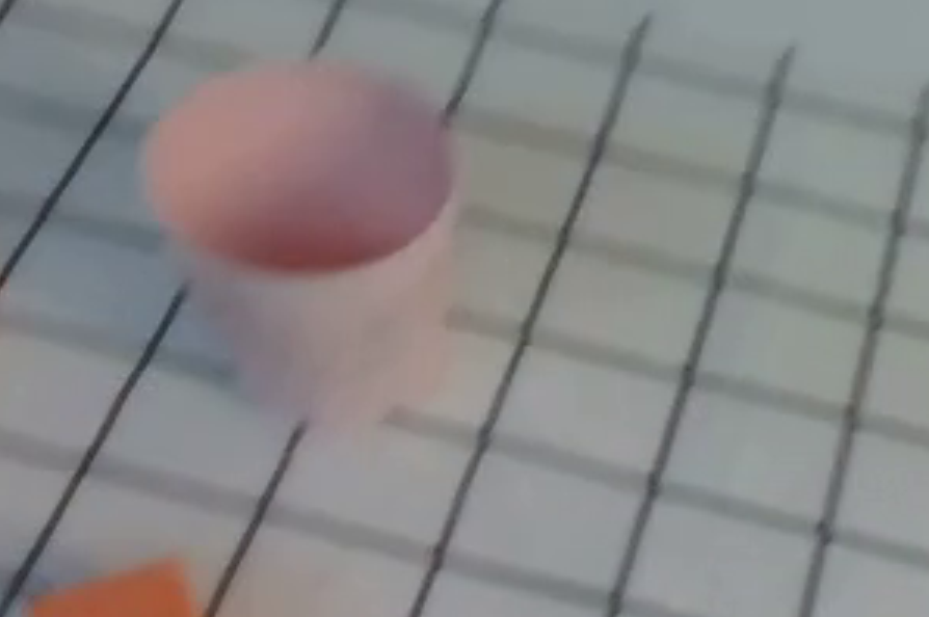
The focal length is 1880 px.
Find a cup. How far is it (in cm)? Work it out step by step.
Position in the image: (297, 179)
Endpoints: (300, 63), (300, 419)
Size in the image = 419 − 63 = 356 px
True size ≈ 9.9 cm
Depth = focal length × true size ÷ size in the image = 1880 × 9.9 ÷ 356 = 52.3 cm
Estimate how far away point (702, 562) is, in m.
0.518
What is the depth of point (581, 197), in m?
0.587
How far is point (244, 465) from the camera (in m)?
0.521
